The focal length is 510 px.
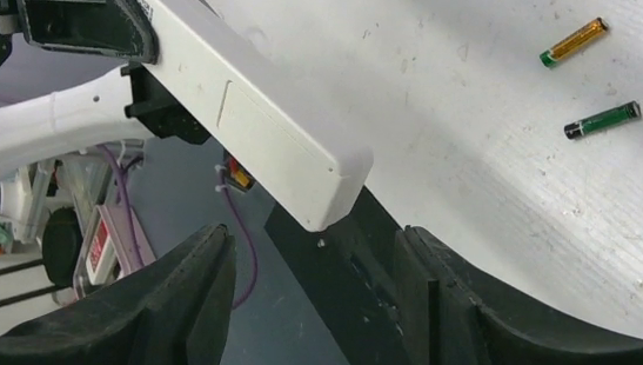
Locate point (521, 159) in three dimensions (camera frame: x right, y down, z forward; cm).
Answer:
(14.0, -1.6, 35.6)

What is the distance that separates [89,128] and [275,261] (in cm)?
23.6

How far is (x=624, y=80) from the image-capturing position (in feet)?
1.005

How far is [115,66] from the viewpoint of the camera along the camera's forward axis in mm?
772

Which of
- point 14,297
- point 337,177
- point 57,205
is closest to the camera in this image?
point 337,177

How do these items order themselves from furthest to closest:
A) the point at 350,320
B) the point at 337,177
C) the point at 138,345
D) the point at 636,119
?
1. the point at 350,320
2. the point at 636,119
3. the point at 337,177
4. the point at 138,345

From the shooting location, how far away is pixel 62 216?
2.058 metres

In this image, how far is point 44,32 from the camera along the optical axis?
24.5 cm

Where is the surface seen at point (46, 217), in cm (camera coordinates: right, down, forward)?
(-88.6, 11.1, 164.4)

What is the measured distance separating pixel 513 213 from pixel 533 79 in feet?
0.310

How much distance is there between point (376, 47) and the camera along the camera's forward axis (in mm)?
468

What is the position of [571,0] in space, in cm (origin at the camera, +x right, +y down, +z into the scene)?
(16.6, -12.1, 33.2)

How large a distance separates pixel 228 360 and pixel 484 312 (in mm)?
601

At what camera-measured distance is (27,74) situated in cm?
73.1

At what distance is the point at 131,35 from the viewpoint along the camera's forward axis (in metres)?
0.218

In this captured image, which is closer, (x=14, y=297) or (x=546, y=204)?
(x=546, y=204)

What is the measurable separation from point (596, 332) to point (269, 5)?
1.943 feet

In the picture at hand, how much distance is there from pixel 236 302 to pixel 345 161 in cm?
48.9

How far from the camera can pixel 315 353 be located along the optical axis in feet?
1.671

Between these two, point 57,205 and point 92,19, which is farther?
point 57,205

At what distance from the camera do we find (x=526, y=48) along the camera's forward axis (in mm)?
356

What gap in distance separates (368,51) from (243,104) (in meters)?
0.310

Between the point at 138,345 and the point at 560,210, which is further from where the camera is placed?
the point at 560,210
